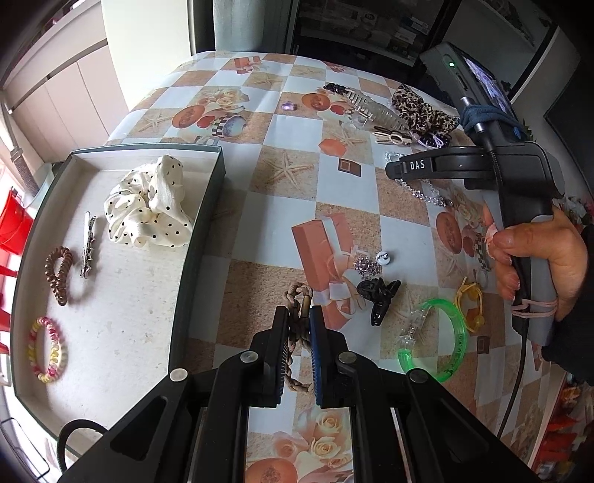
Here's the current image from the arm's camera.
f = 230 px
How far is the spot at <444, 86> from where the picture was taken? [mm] 100
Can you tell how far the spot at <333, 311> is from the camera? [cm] 17.3
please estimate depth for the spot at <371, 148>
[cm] 25.0
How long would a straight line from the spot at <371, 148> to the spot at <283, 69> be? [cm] 24.1
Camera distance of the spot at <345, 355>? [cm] 7.7
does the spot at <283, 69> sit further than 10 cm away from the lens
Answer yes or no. Yes.
